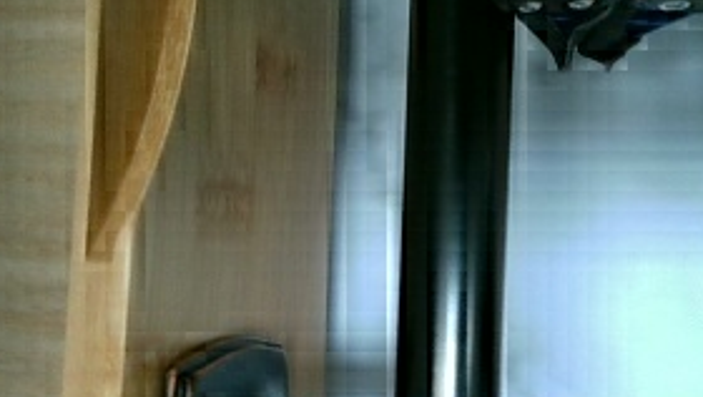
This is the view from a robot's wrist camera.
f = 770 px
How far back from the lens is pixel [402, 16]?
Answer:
Around 23.1 cm
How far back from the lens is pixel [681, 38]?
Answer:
Around 20.3 cm
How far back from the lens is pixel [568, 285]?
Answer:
Around 20.8 cm
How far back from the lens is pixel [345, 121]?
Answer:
Around 23.4 cm
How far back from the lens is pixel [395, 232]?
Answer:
Around 22.6 cm
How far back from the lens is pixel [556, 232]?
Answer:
Around 21.0 cm
